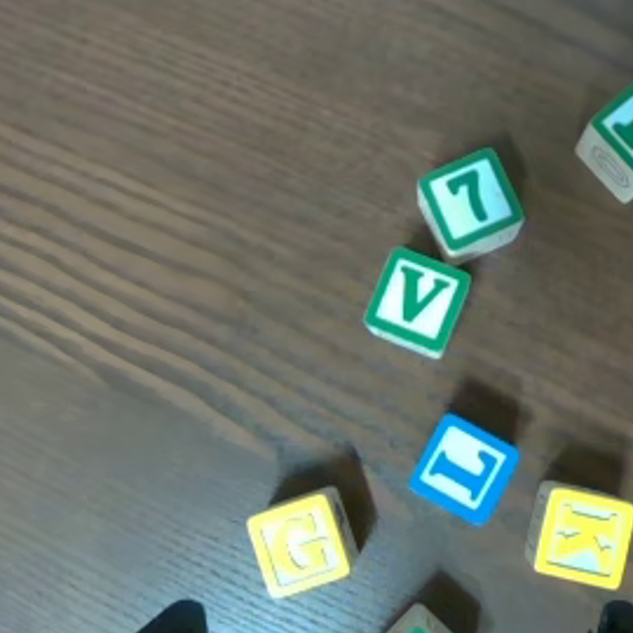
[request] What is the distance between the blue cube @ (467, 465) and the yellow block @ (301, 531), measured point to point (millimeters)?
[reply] about 62 mm
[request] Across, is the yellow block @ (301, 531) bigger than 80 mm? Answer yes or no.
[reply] no
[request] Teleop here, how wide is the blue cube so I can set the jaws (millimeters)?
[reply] about 29 mm
